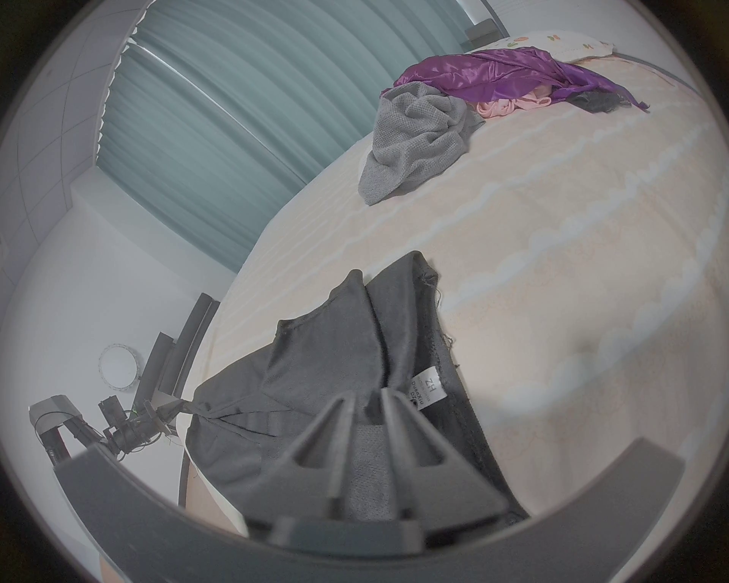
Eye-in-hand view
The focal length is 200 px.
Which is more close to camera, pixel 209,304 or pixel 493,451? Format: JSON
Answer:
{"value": "pixel 493,451"}
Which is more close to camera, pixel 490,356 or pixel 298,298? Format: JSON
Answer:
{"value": "pixel 490,356"}
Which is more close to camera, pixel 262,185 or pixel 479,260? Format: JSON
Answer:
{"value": "pixel 479,260"}
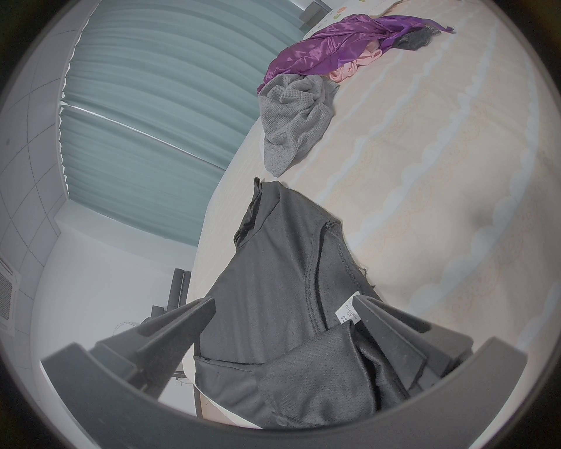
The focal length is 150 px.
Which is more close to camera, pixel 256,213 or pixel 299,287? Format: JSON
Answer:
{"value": "pixel 299,287"}
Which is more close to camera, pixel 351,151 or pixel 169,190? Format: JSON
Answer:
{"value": "pixel 351,151"}
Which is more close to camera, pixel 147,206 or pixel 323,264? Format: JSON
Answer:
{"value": "pixel 323,264"}
